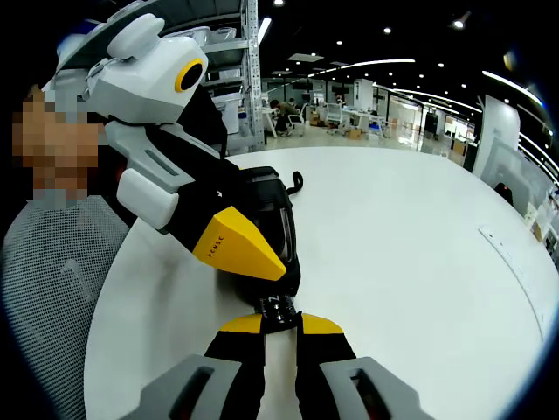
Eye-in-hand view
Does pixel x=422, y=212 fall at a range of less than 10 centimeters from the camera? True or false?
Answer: false
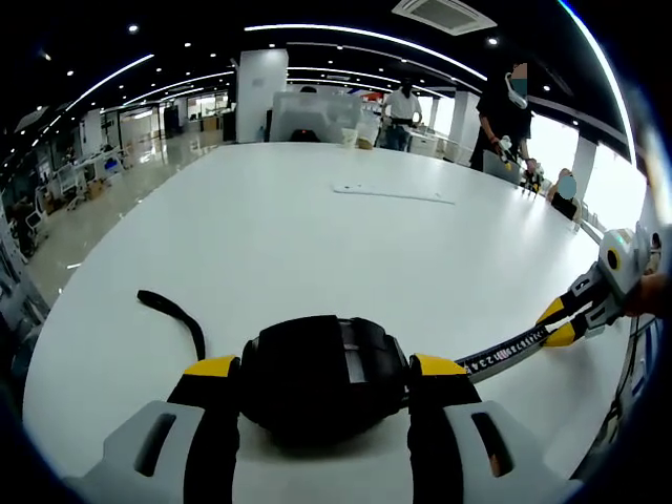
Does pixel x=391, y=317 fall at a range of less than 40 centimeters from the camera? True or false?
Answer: true
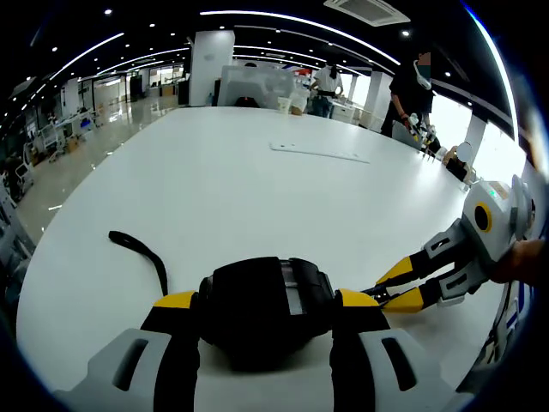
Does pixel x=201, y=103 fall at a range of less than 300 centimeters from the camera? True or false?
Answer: false
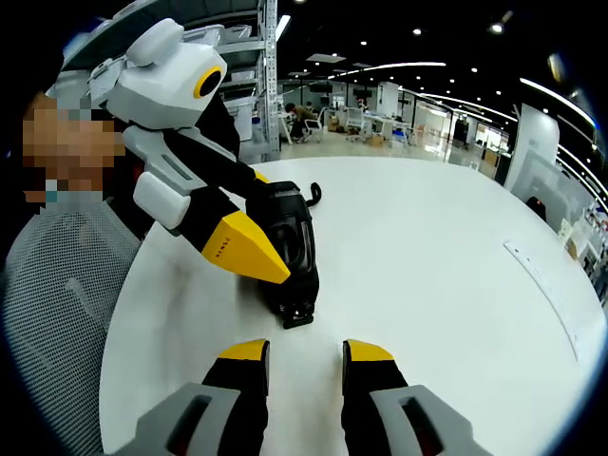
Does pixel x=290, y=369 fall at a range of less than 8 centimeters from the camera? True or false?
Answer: false
